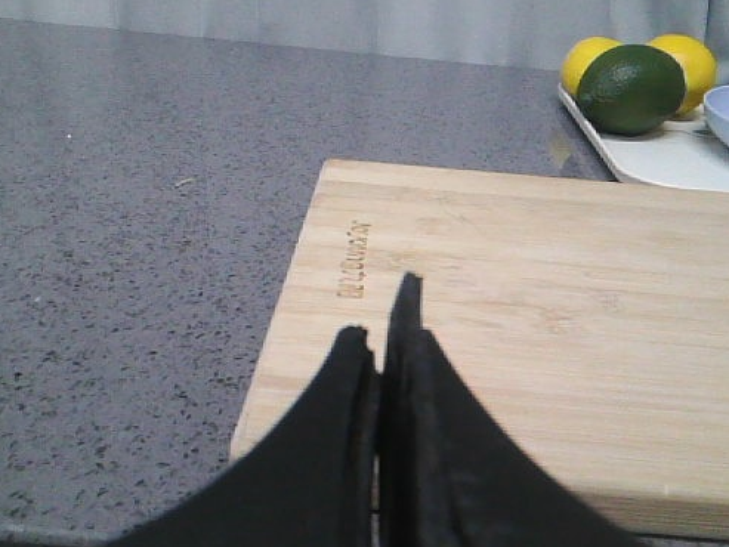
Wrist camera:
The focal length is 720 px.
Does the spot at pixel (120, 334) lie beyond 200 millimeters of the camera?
yes

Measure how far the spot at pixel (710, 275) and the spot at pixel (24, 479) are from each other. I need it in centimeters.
I'd say 27.0 centimeters.

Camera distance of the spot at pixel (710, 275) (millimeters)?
Around 312 millimeters.

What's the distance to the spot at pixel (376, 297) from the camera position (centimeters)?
27.7 centimeters or so.

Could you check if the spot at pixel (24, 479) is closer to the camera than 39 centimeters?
yes

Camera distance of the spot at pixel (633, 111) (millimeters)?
About 510 millimeters from the camera.

